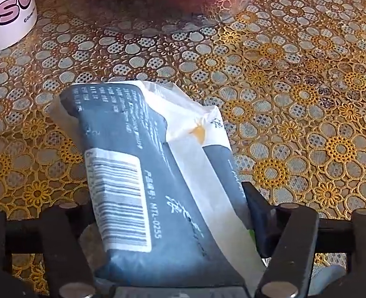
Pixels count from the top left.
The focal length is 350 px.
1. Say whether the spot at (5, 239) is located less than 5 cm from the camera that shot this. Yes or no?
No.
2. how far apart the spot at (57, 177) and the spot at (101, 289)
12.4 cm.
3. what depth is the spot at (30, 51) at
23.8 cm.
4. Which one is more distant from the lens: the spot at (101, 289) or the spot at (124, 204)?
The spot at (124, 204).
